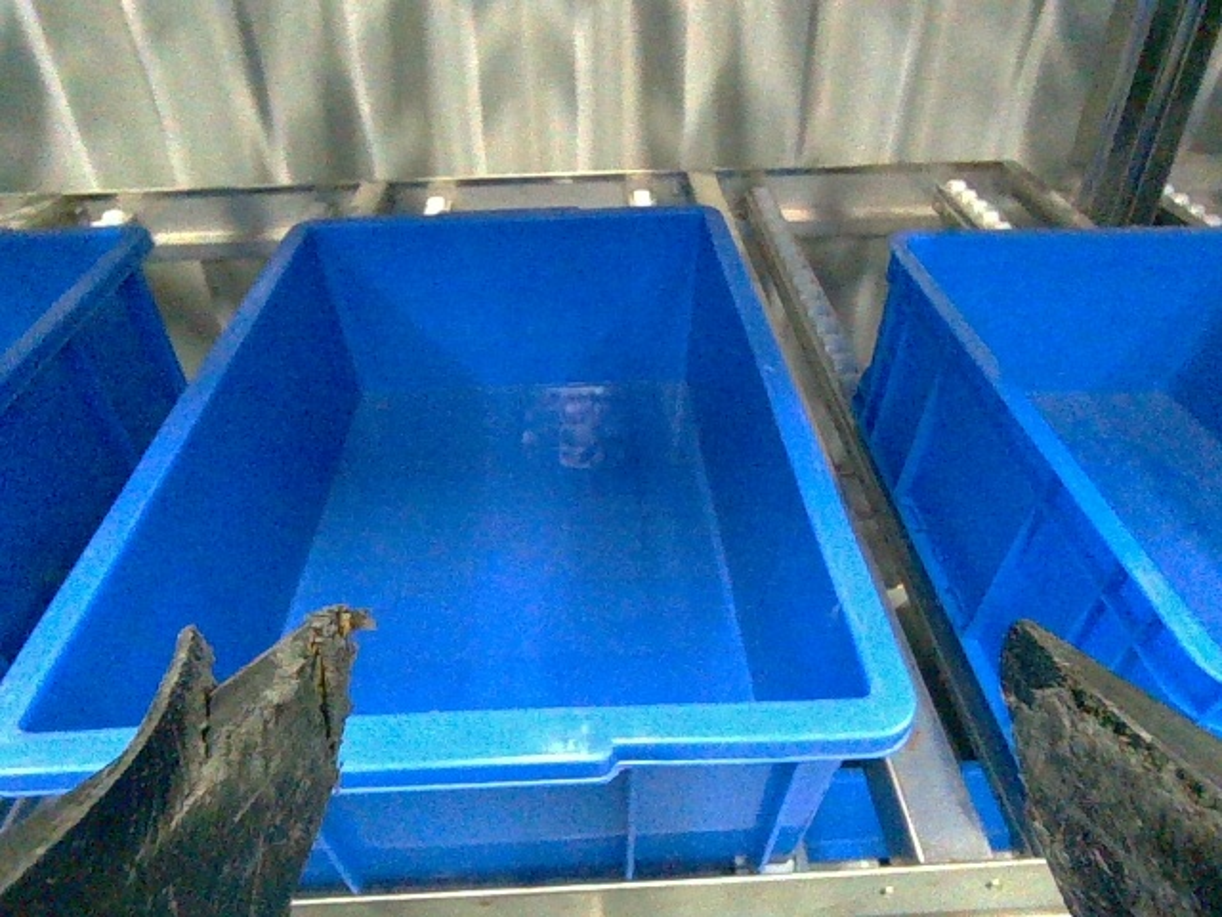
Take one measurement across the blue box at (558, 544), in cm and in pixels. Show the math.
Real size ≈ 36.0 cm
Opposite edges: (77, 568), (850, 530)
Apparent size = √((850 − 77)² + (568 − 530)²) = 774 px
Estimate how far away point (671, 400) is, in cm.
73.5
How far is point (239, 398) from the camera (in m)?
0.493
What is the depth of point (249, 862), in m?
0.078
